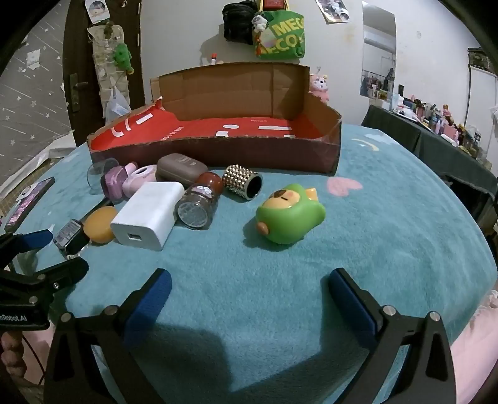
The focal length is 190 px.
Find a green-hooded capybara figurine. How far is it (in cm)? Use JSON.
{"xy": [293, 209], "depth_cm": 11.4}
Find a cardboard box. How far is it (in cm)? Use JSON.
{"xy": [255, 115], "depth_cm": 40.1}
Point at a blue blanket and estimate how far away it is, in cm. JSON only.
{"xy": [249, 326], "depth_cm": 8.9}
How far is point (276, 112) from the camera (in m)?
0.39
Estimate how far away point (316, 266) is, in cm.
11.8
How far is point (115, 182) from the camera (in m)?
0.16
